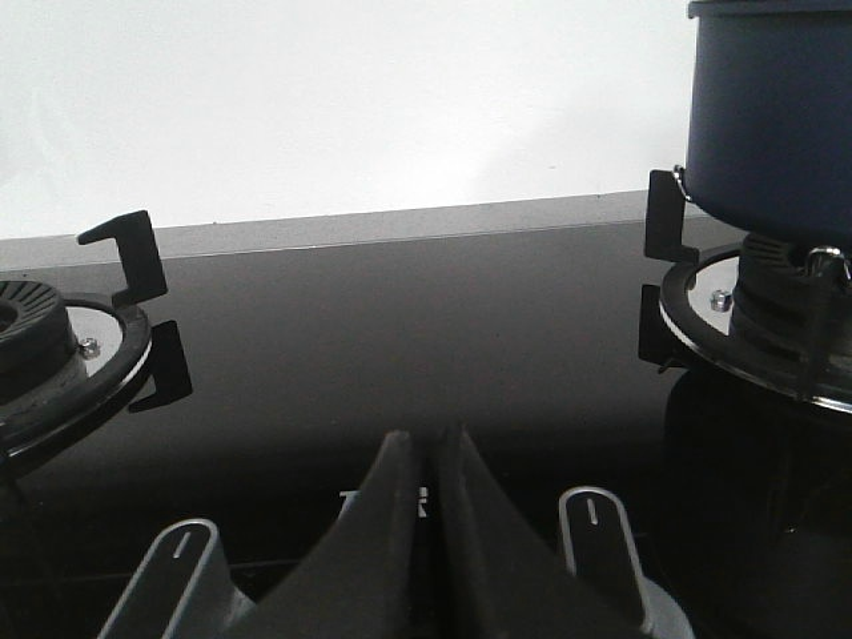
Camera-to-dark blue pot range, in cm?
23.9 centimeters
